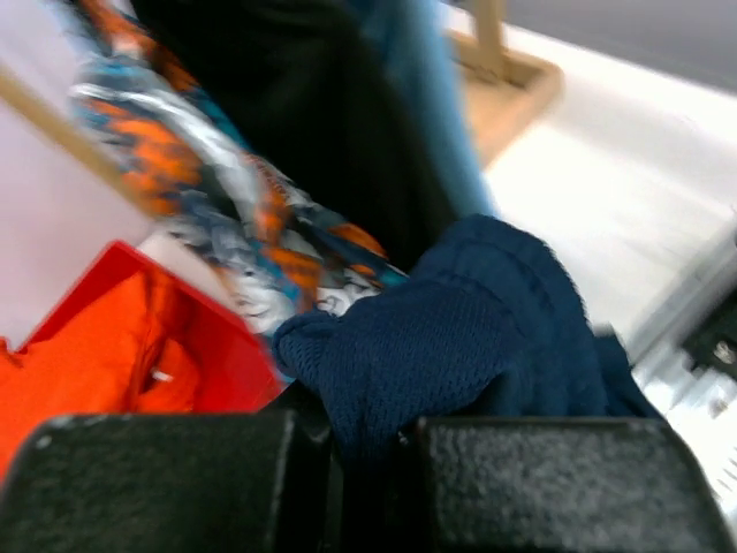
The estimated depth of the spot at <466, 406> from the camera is 0.086 m.
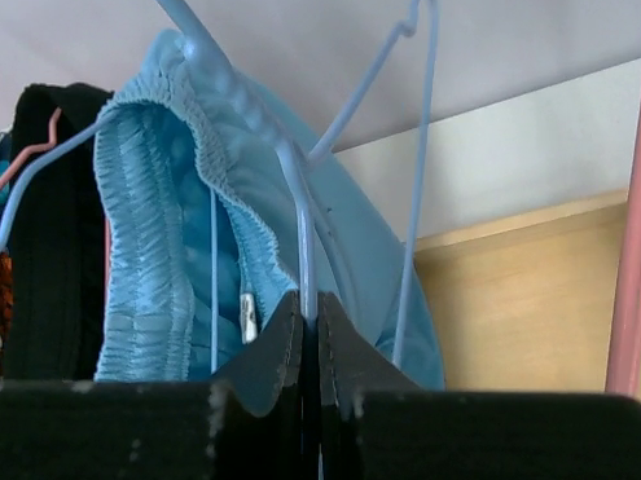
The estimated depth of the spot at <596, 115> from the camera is 0.608 m.
